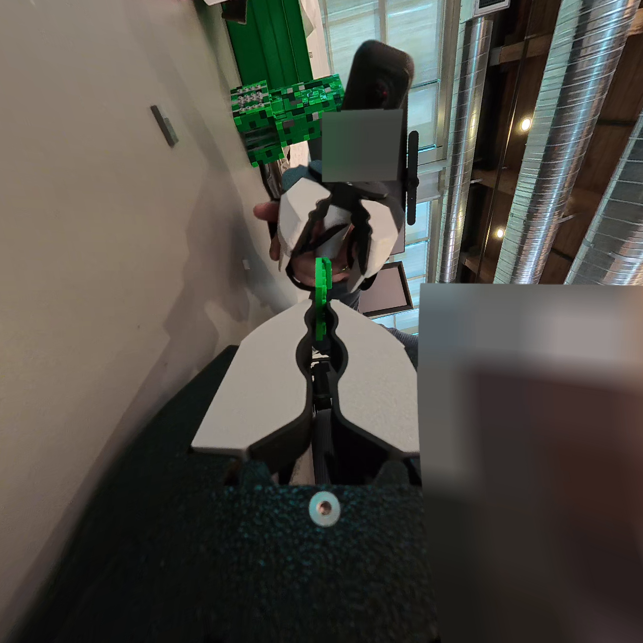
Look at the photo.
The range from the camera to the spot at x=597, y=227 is 6.6 feet.
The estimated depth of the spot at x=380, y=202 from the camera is 0.7 feet.
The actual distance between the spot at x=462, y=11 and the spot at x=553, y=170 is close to 6.2 feet.
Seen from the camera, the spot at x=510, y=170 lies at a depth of 10.5 feet.
